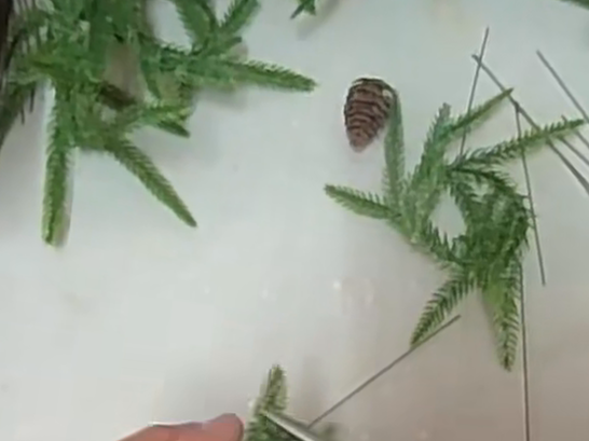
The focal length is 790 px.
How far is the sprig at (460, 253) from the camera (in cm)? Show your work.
Opposite edges: (489, 98), (419, 343)
Actual size ≈ 12.1 cm
Size in the image = √((489 − 419)² + (343 − 98)²) = 255 px
Distance = focal length × actual size ÷ size in the image = 790 × 12.1 ÷ 255 = 37.5 cm
